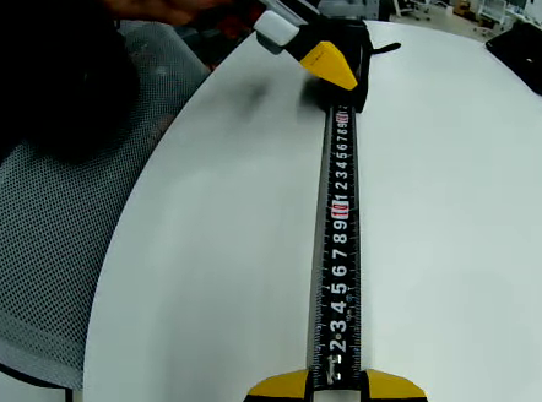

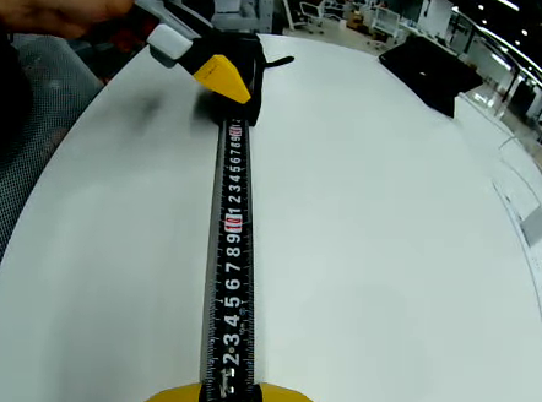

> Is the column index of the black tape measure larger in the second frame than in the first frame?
no
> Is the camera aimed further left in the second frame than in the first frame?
no
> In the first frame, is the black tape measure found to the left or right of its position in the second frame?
right
